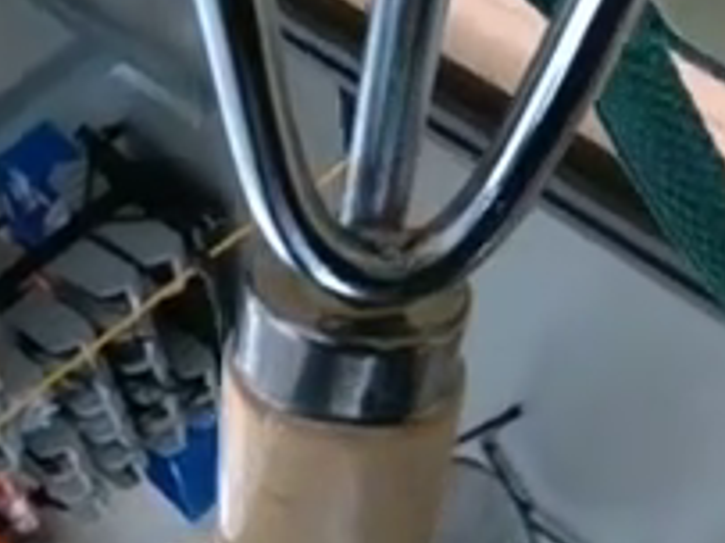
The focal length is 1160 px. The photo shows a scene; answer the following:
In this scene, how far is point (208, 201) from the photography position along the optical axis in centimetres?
298.1

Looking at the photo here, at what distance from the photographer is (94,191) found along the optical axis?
3063 millimetres

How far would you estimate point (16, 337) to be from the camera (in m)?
2.770

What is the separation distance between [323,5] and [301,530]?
38.1 cm

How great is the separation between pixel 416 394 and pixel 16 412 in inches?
108.80

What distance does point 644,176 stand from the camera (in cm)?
17.0

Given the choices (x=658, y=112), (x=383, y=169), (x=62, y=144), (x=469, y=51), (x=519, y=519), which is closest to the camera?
(x=383, y=169)

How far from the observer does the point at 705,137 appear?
16.8 cm

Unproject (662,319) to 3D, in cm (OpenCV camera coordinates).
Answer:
(48.6, 8.5, 199.4)

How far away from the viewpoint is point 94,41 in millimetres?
2762

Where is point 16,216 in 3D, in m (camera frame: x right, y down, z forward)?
(-1.038, -0.168, 3.396)

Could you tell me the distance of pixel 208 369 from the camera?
10.974ft

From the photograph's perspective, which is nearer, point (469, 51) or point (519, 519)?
point (469, 51)

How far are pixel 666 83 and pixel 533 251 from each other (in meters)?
1.995

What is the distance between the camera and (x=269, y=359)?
0.080 metres

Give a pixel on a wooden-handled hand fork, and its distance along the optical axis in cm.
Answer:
[344, 294], 7.7 cm

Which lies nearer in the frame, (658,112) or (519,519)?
(658,112)

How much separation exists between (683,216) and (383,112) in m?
0.101
